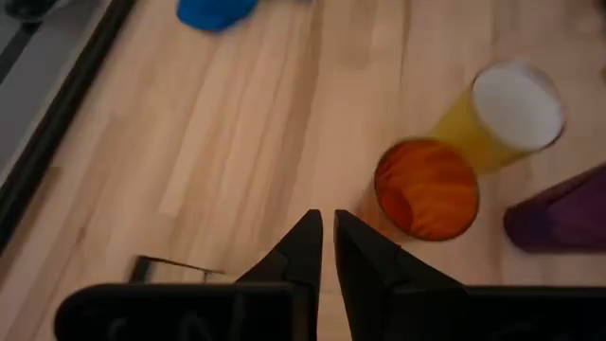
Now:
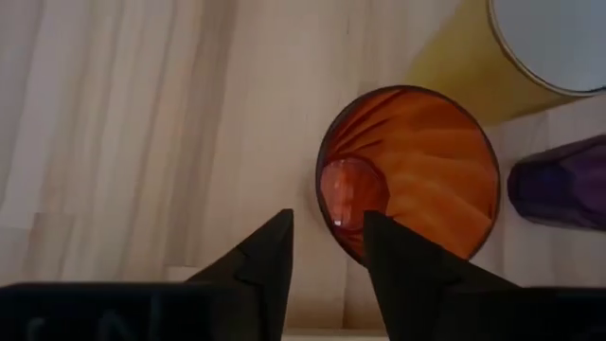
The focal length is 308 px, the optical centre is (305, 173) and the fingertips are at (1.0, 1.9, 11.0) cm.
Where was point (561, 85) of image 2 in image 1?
[522, 144]
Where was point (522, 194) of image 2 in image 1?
[515, 230]
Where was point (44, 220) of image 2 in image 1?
[185, 211]
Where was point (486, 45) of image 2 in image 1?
[472, 121]
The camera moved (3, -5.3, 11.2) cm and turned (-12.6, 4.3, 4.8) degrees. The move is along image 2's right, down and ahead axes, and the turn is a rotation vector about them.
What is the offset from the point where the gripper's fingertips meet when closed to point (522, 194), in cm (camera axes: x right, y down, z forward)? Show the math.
Match in image 1: (515, 230)
Lens distortion: small
Without the rotation = (515, 230) rotated by (12.6, -4.3, -4.8) degrees = (482, 145)
Parallax in y = 145 - 194 = -49 px
Pixels from centre = 145 - 173 = -28 px
Depth = (focal length * move down - pixels from centre * move ahead) / parallax = (308 * (-5.3) - (-28) * 11.2) / (-49) = (-1632.4 - (-313.6)) / (-49) = -1318.8 / (-49) = 26.9 cm
Right of the camera ≈ 19.2 cm
Down from the camera ≈ 1.9 cm
Offset = (right, down, depth) - fingertips = (19.2, 1.9, 26.9) - (1.0, 1.9, 11.0) = (18.2, 0.0, 15.9) cm
Is that point where the fingertips would close? no
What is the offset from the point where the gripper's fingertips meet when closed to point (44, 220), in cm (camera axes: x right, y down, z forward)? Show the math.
Match in image 1: (185, 211)
Lens distortion: small
Without the rotation = (185, 211) rotated by (12.6, -4.3, -4.8) degrees = (159, 154)
Parallax in x = 159 - 44 = 115 px
Pixels from centre = 159 - 305 = -146 px
Depth = (focal length * move right - pixels from centre * move ahead) / parallax = (308 * 3 - (-146) * 11.2) / 115 = (924 - (-1635.2)) / 115 = 2559.2 / 115 = 22.3 cm
Right of the camera ≈ -19.1 cm
Down from the camera ≈ 3.4 cm
Offset = (right, down, depth) - fingertips = (-19.1, 3.4, 22.3) - (1.0, 1.9, 11.0) = (-20.1, 1.5, 11.3) cm
Is that point where the fingertips would close? no
